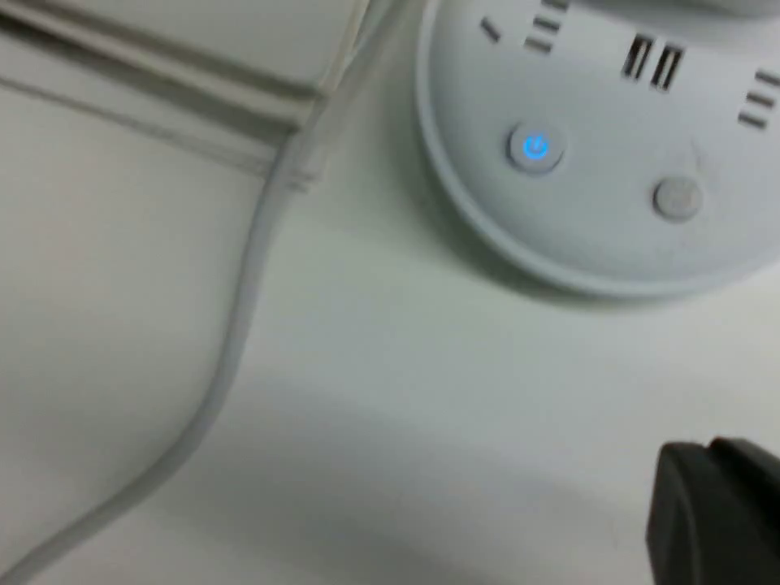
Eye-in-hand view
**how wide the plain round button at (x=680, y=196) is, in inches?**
0.5 in

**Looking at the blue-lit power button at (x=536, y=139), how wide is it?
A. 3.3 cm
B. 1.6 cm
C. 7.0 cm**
B

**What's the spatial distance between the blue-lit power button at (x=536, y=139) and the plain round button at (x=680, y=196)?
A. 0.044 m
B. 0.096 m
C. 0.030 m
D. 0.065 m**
A

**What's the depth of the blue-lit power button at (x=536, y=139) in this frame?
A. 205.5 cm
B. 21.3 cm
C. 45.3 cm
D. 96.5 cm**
B

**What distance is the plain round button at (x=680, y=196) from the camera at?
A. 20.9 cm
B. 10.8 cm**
A

